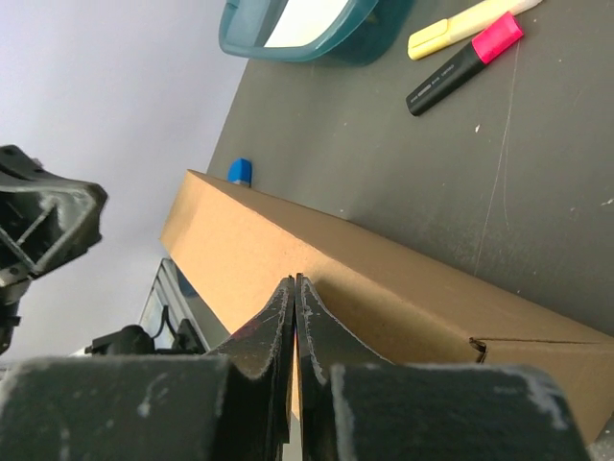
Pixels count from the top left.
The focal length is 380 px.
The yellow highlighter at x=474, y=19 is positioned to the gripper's right.
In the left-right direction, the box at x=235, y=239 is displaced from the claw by 35 millimetres to the left.
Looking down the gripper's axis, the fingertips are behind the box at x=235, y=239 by 50 millimetres.
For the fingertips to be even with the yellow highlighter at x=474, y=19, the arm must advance 263 millimetres.
